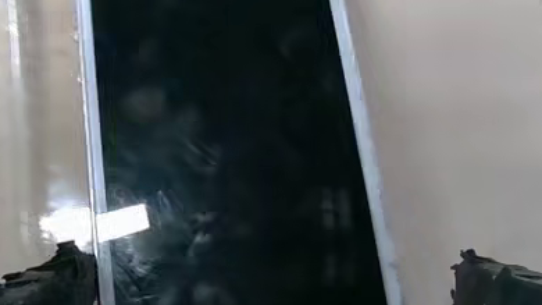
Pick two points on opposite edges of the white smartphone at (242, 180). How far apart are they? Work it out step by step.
Actual size ≈ 5.3 cm
Edges: (93, 193), (379, 170)
Size in the image = √((379 − 93)² + (193 − 170)²) = 287 px
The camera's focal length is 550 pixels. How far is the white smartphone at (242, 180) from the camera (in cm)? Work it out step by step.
Distance = focal length × actual size / size in the image = 550 × 5.3 / 287 = 10.2 cm
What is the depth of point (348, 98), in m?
0.106
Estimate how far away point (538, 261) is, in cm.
11.3
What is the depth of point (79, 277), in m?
0.095
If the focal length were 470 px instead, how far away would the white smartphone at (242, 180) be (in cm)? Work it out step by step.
Distance = focal length × actual size / size in the image = 470 × 5.3 / 287 = 8.7 cm
